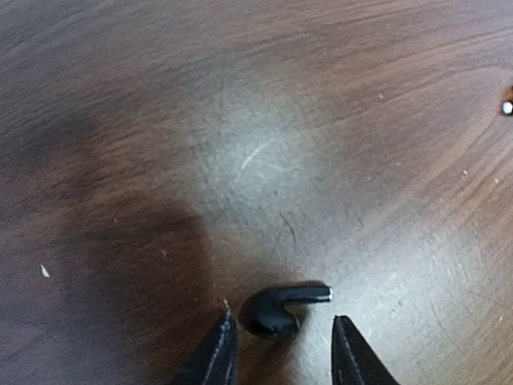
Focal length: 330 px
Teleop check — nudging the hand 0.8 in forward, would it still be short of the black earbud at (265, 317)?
No
